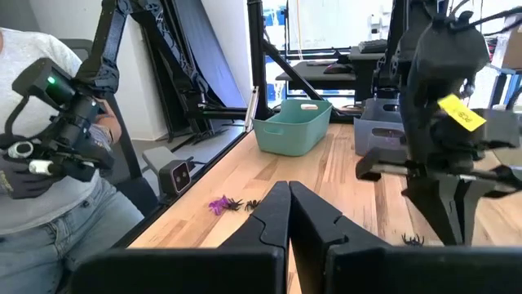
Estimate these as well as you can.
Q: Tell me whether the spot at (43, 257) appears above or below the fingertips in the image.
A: Below
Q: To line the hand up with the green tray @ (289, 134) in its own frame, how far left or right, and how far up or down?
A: Right: 0.037 m and down: 0.111 m
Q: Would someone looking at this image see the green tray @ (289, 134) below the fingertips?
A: No
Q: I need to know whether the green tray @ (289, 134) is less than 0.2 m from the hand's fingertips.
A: No
